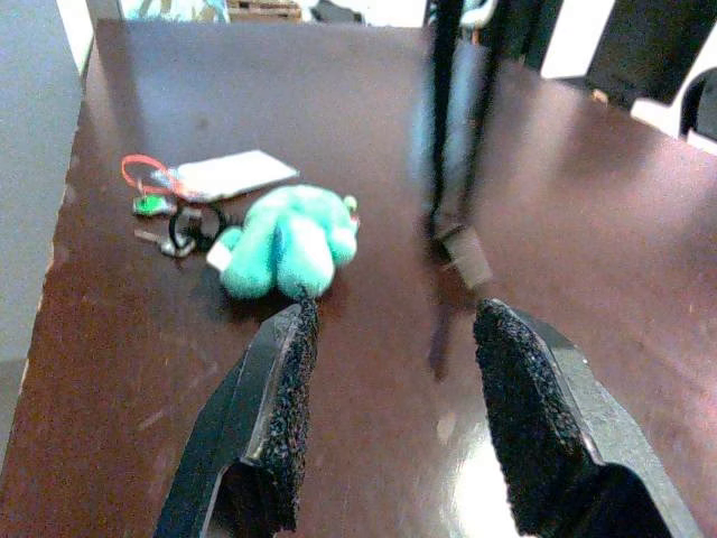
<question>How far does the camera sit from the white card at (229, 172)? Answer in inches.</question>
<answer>14.9 in</answer>
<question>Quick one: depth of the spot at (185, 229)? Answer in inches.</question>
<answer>12.3 in</answer>
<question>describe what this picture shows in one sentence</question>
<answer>Two dark gripper fingers reach over a dark reddish-brown tabletop toward a teal plush charm with a white card, a red loop and small attachments beside it, while a blurry dark strap hangs in front on the right.</answer>
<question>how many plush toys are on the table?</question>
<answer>There is one plush toy on the table.</answer>
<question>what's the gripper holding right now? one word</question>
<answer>Nothing</answer>
